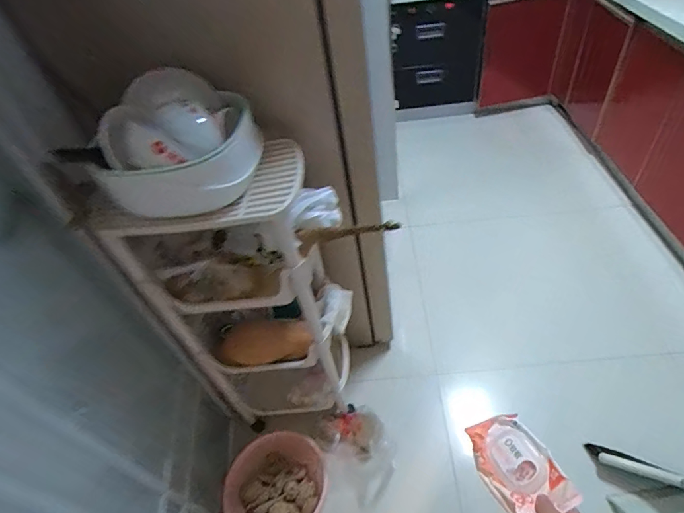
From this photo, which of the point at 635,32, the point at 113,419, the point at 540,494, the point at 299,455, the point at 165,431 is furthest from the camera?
the point at 635,32

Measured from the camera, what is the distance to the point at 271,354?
1.095 meters

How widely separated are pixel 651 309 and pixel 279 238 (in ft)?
4.903

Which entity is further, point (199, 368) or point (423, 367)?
point (423, 367)

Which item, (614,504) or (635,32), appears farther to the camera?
(635,32)

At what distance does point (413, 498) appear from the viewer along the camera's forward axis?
1123mm

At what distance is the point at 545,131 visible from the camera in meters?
2.163

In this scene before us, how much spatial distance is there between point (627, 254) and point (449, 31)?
4.807 feet

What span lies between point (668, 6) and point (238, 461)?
215.2cm

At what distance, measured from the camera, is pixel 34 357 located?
0.731 metres

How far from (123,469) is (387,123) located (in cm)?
151.2

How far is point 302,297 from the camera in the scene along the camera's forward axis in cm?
93.5

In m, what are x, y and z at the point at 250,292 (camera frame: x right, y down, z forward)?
(-0.204, 0.081, 0.929)

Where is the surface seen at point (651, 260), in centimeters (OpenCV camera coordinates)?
(122.0, 1.7, 151.3)

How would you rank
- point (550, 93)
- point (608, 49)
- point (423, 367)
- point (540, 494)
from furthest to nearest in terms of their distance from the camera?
point (550, 93) > point (608, 49) > point (423, 367) > point (540, 494)

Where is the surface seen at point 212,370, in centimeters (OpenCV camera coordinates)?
(-34.7, 30.8, 112.3)

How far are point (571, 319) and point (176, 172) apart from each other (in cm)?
159.8

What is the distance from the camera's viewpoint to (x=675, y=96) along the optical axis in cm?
146.3

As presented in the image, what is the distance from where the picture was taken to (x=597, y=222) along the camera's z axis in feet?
5.921

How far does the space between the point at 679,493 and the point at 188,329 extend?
1.380m

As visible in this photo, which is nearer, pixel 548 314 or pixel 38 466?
pixel 38 466

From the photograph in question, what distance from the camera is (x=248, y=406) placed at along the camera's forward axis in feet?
4.312

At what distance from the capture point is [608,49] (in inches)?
75.36
